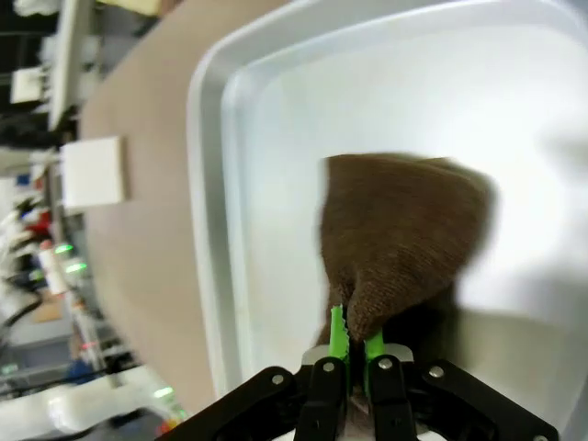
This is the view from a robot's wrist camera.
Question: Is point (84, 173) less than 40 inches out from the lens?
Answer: Yes.

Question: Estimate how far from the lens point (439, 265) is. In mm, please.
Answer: The depth is 116 millimetres.

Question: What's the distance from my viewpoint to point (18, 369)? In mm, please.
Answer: I'd estimate 3686 millimetres.

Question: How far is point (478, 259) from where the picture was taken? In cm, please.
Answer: 13.9 centimetres from the camera.

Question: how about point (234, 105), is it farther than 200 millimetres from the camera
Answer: Yes.

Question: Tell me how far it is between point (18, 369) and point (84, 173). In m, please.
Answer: It's about 5.571 metres.

